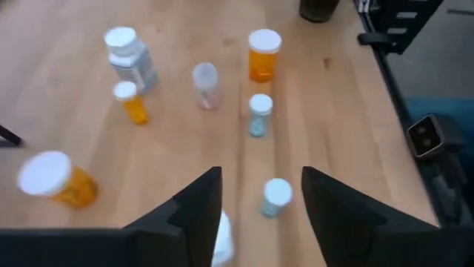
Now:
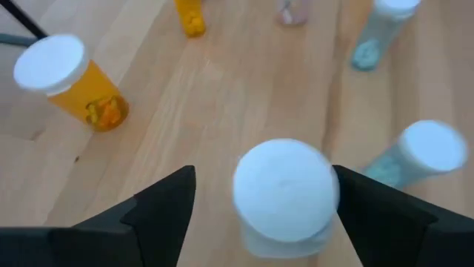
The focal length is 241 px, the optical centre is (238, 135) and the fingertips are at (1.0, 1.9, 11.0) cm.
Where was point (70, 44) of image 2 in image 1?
[58, 158]
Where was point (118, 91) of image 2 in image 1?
[89, 177]
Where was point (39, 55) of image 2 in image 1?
[36, 170]
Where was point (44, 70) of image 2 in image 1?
[43, 180]
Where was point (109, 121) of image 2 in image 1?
[85, 200]
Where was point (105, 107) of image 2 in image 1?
[80, 190]
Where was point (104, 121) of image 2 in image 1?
[80, 201]
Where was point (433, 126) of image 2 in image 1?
[278, 182]
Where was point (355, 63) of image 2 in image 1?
[251, 133]
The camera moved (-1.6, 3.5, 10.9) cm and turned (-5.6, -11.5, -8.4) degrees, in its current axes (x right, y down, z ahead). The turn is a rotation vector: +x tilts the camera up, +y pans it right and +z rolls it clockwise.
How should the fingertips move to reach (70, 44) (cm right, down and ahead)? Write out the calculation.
In image 1: (58, 158)
Lens distortion: small
Corrected for the turn = (58, 158) rotated by (5.6, 11.5, 8.4) degrees = (125, 113)
Parallax in y = 113 - 44 = 69 px
Pixels from centre = 113 - 135 = -22 px
Depth = (focal length * move down - pixels from centre * move ahead) / parallax = (241 * 3.5 - (-22) * 10.9) / 69 = (843.5 - (-239.8)) / 69 = 1083.3 / 69 = 15.7 cm
Right of the camera ≈ -11.1 cm
Down from the camera ≈ -6.0 cm
Offset = (right, down, depth) - fingertips = (-11.1, -6.0, 15.7) - (1.0, 1.9, 11.0) = (-12.1, -7.9, 4.7) cm
Between the fingers? no
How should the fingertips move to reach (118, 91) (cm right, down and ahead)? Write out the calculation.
In image 1: (89, 177)
Lens distortion: small
Corrected for the turn = (89, 177) rotated by (5.6, 11.5, 8.4) degrees = (148, 134)
Parallax in y = 134 - 91 = 43 px
Pixels from centre = 134 - 135 = -1 px
Depth = (focal length * move down - pixels from centre * move ahead) / parallax = (241 * 3.5 - (-1) * 10.9) / 43 = (843.5 - (-10.9)) / 43 = 854.4 / 43 = 19.9 cm
Right of the camera ≈ -10.1 cm
Down from the camera ≈ -3.7 cm
Offset = (right, down, depth) - fingertips = (-10.1, -3.7, 19.9) - (1.0, 1.9, 11.0) = (-11.1, -5.6, 8.9) cm
Between the fingers? no
